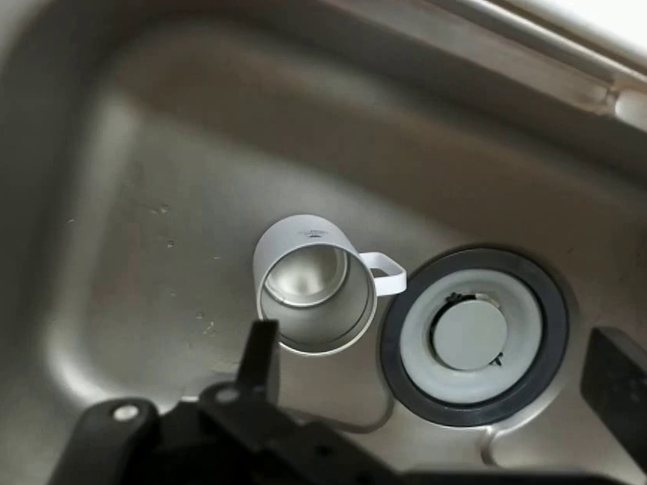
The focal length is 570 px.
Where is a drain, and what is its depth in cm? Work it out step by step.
Location: (475, 322)
Opposite edges: (381, 337), (566, 337)
Size in the image = 566 - 381 = 185 px
Physical size: about 18.5 cm
Depth = focal length * physical size / size in the image = 570 * 18.5 / 185 = 57.0 cm
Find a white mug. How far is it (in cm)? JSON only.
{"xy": [316, 285], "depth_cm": 49.1}
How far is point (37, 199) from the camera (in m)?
0.400
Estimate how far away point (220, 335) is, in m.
0.497
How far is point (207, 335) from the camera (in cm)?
49.5
